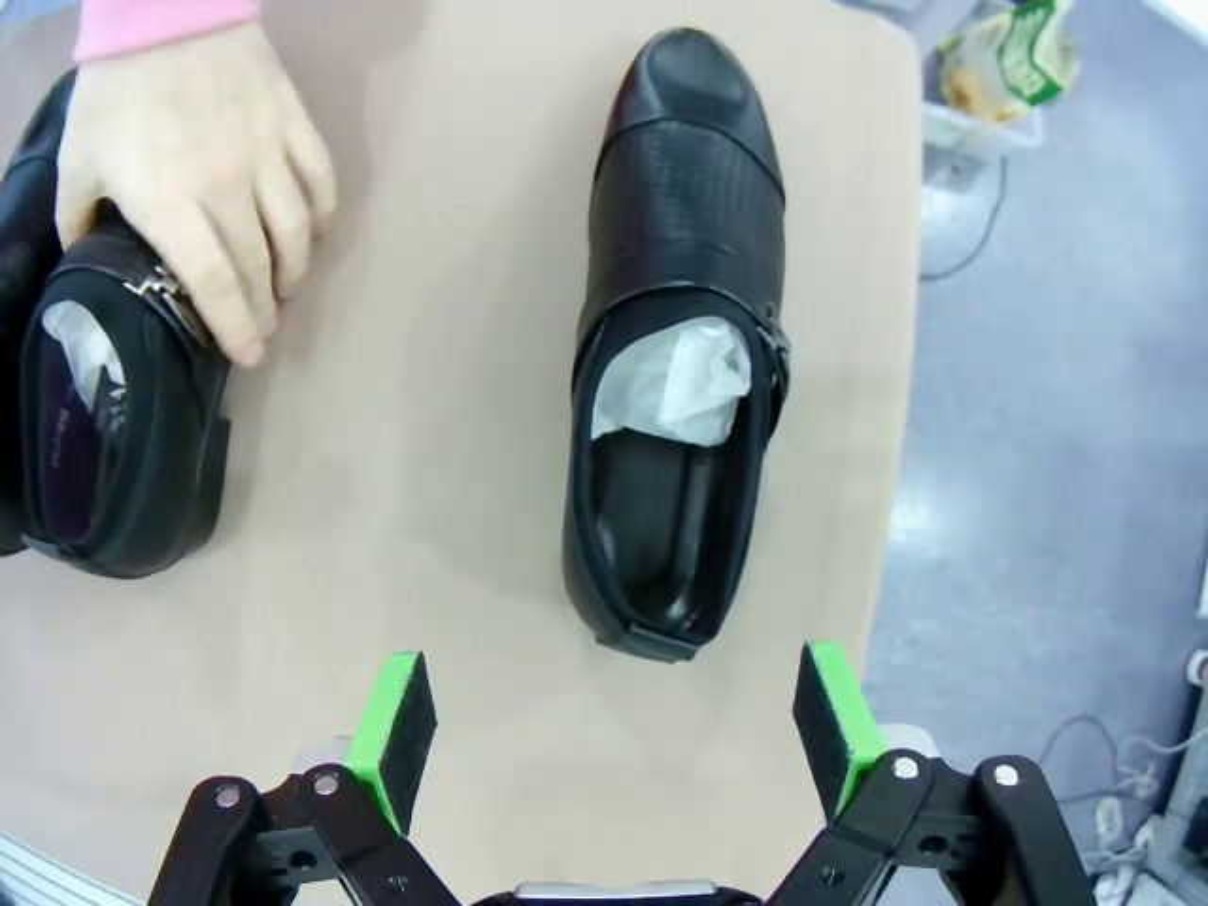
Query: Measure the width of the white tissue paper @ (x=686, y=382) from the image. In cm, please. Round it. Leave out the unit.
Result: 5
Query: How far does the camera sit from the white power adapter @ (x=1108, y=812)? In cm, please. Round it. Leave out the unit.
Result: 126
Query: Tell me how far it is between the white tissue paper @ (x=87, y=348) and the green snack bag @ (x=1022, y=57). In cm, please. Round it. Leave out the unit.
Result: 133
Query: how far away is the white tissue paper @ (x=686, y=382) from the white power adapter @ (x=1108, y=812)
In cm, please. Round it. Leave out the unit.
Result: 188
